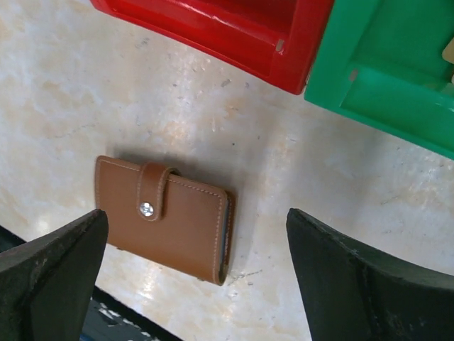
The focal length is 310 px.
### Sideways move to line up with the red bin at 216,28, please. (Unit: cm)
0.9 centimeters to the right

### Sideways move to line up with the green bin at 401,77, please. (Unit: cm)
7.4 centimeters to the right

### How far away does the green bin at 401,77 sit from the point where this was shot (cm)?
10.8 centimeters

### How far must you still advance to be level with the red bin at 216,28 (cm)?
4.9 centimeters

